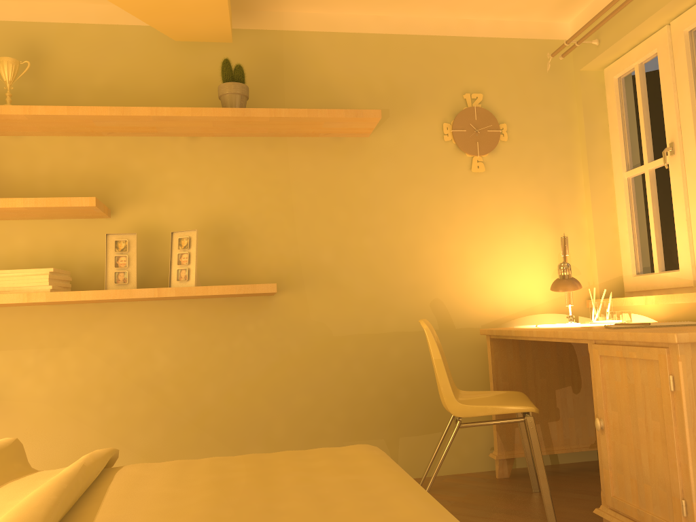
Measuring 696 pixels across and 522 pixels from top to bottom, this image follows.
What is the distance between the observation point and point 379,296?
3.05 meters

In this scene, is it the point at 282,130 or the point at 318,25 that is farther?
the point at 318,25

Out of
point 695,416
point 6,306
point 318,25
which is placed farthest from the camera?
point 318,25

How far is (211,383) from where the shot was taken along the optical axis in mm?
2870

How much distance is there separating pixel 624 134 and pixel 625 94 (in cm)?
21

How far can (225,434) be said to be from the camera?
2.86m

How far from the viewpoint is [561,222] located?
3265 mm

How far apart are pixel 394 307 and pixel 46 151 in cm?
184

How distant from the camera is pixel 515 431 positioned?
9.60 feet

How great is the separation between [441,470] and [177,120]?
2.11 metres

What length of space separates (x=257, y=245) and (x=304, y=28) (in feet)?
3.81

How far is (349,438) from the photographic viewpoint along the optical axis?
2953mm

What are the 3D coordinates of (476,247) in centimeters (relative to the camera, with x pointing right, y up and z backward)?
(67, 7, -317)

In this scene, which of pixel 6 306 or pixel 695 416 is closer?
pixel 695 416

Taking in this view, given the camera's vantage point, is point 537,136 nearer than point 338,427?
No

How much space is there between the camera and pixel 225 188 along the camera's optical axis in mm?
2975

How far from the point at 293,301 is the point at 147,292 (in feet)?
2.34

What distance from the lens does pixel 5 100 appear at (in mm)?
2841

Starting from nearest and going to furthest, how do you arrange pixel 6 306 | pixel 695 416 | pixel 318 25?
pixel 695 416 < pixel 6 306 < pixel 318 25

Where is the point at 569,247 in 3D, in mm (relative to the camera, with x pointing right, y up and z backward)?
(1196, 75, -3260)

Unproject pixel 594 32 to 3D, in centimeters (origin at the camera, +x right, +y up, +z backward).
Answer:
(122, 113, -299)

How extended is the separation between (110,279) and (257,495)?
1659 millimetres

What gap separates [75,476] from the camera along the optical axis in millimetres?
1336
